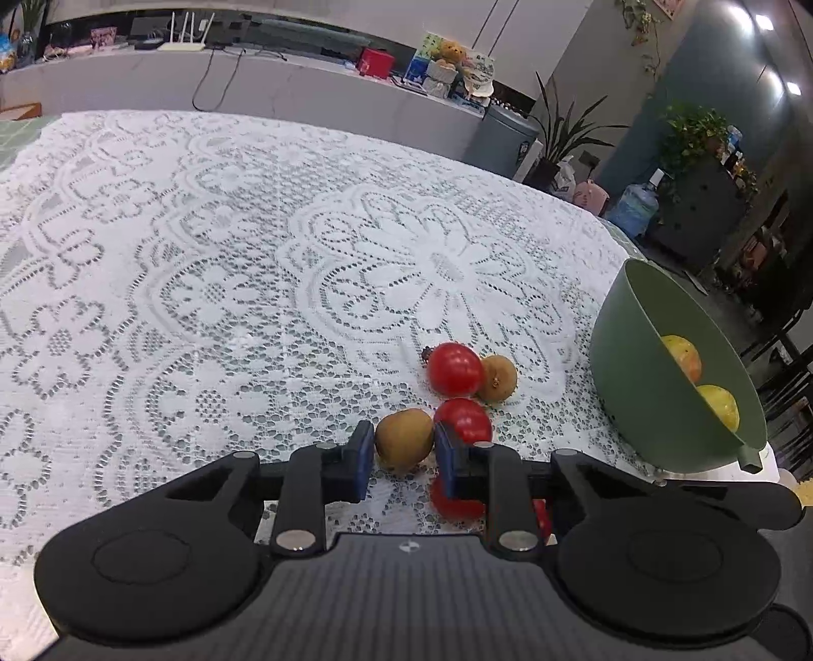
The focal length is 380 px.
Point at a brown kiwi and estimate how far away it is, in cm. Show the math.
Pixel: (498, 386)
Edge pixels: (495, 402), (501, 355)
Apparent size = sqrt((501 - 495)^2 + (402 - 355)^2) = 47 px
True size ≈ 2.7 cm
Distance from the camera = focal length * true size / apparent size = 380 * 2.7 / 47 = 21.8 cm
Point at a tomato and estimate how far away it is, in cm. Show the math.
Pixel: (452, 365)
Edge pixels: (427, 369), (483, 369)
Apparent size = 483 - 427 = 56 px
True size ≈ 3.0 cm
Distance from the camera = focal length * true size / apparent size = 380 * 3.0 / 56 = 20.4 cm
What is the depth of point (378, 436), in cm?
15.3
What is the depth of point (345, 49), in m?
1.395
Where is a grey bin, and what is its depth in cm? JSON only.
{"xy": [501, 143], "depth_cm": 144.7}
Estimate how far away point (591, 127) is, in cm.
179.3
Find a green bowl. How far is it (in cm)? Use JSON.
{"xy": [659, 412], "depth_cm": 20.0}
